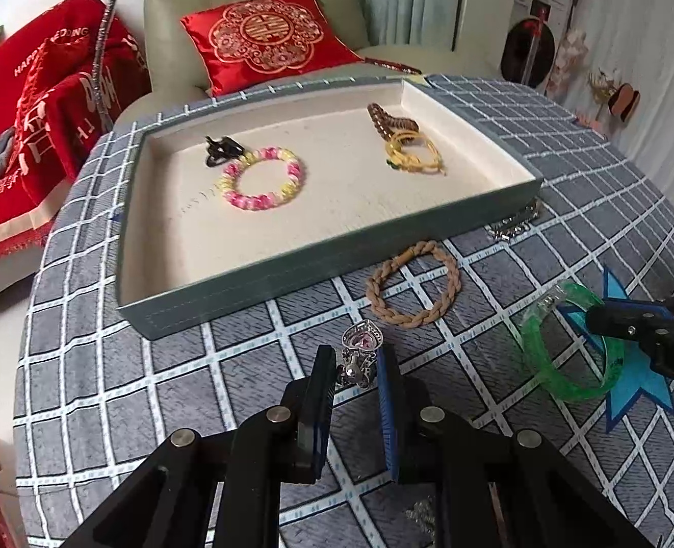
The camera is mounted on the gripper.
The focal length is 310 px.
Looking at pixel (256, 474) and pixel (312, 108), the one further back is pixel (312, 108).
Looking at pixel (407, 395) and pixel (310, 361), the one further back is pixel (310, 361).
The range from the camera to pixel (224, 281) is 14.2 cm.
